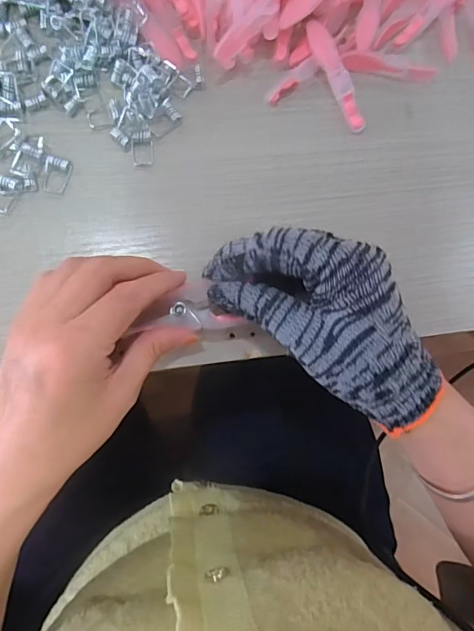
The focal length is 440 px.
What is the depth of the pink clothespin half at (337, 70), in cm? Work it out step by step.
Edges: (310, 20), (360, 131)
Physical span ≈ 8.4 cm
Span in the image = √((360 − 310)² + (131 − 20)²) = 122 px
Depth = focal length × physical span ÷ span in the image = 440 × 8.4 ÷ 122 = 30.3 cm
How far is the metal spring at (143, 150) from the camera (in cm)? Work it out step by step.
Edges: (141, 129), (142, 167)
Physical span ≈ 2.5 cm
Span in the image = √((142 − 141)² + (167 − 129)²) = 38 px
Depth = focal length × physical span ÷ span in the image = 440 × 2.5 ÷ 38 = 28.9 cm
